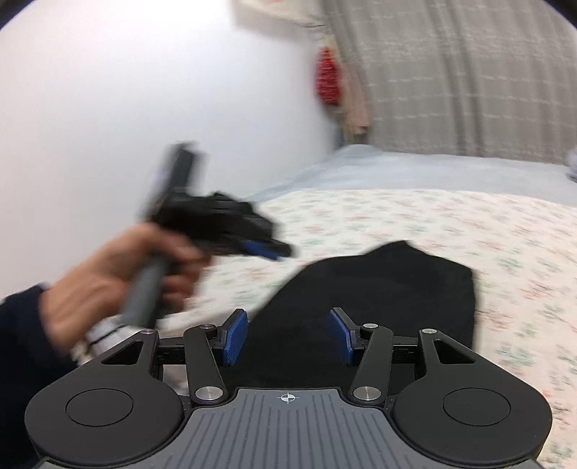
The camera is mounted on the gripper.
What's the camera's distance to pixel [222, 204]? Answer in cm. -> About 25.7 centimeters
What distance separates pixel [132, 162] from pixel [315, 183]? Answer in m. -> About 0.937 meters
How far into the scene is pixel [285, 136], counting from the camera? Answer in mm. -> About 1987 millimeters
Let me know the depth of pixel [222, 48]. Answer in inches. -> About 54.8 inches
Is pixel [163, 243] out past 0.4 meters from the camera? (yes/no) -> No
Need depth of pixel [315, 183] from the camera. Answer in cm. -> About 98.4 centimeters
